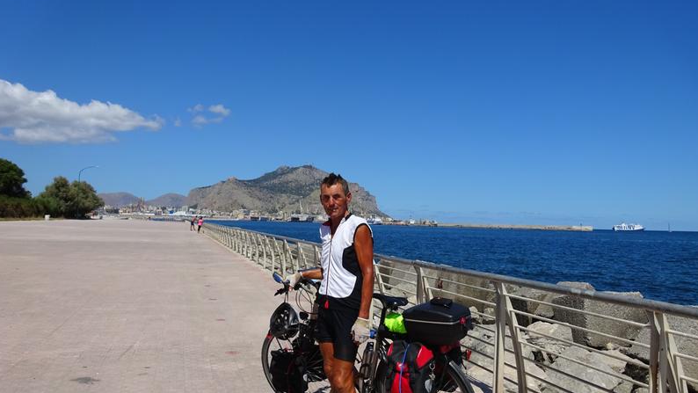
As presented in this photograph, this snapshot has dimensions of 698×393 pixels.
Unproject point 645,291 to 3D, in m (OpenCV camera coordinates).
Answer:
(14.51, 4.65, 30.07)

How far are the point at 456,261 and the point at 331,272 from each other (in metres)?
43.0

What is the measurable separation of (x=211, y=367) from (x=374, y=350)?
106 inches

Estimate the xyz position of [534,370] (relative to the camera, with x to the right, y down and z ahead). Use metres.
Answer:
(2.62, 2.47, 8.72)

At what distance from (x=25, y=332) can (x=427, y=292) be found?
16.4ft

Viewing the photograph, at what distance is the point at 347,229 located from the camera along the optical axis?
3.93m

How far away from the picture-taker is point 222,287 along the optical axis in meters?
13.3

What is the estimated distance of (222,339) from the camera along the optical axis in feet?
25.0

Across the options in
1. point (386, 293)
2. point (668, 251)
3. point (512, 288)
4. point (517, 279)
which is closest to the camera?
point (517, 279)

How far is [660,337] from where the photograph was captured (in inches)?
148

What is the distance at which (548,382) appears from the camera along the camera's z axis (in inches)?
196

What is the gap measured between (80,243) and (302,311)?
27.4m

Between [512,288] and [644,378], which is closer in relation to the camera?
[644,378]

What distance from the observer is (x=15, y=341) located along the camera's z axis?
710 cm

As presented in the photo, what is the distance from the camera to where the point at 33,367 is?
19.6ft

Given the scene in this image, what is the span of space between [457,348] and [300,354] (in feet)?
4.64

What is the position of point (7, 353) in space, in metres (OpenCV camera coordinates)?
(-3.57, 1.65, 6.48)

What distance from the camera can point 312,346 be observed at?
4.74m

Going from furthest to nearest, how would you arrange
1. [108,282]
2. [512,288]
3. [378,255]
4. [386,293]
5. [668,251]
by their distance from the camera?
[668,251]
[512,288]
[108,282]
[386,293]
[378,255]

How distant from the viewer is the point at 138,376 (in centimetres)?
574

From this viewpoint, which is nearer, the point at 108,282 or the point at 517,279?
the point at 517,279

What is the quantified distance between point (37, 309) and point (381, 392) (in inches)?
290
